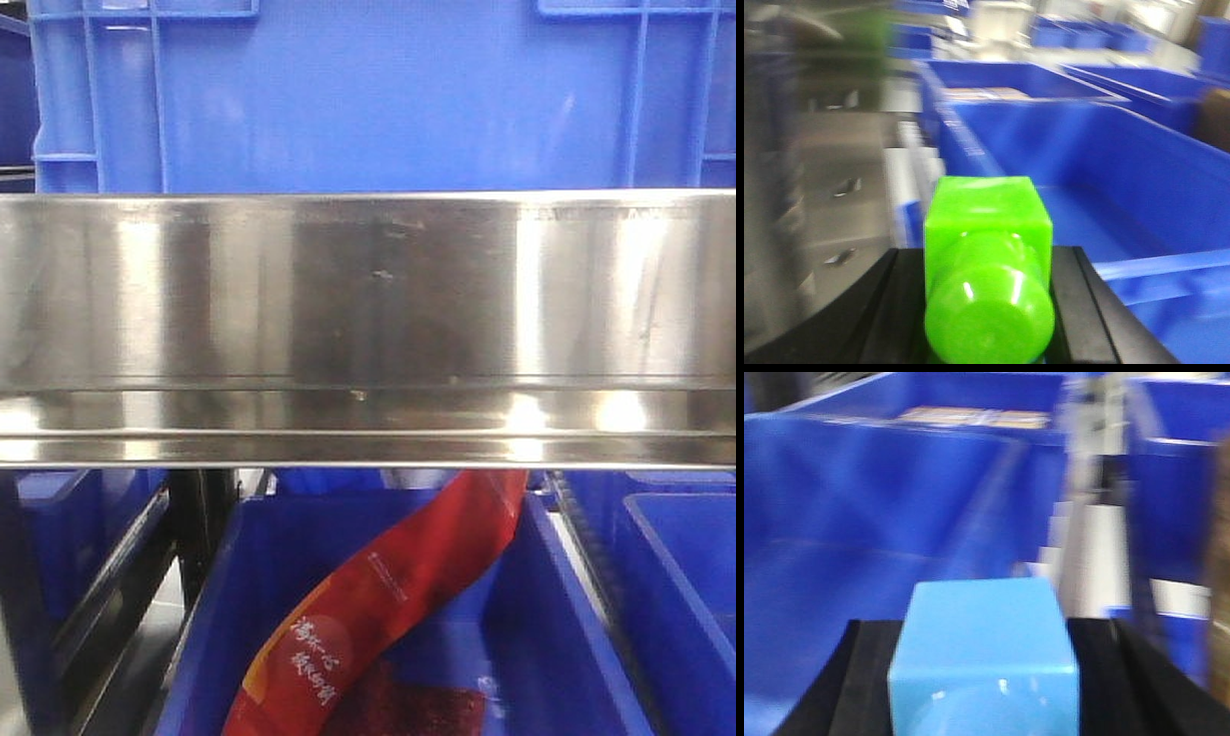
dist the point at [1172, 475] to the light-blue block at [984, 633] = 52.7 cm
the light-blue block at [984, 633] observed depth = 9.1 cm
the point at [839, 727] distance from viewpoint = 8.0 cm
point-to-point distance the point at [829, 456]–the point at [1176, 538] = 40.3 cm
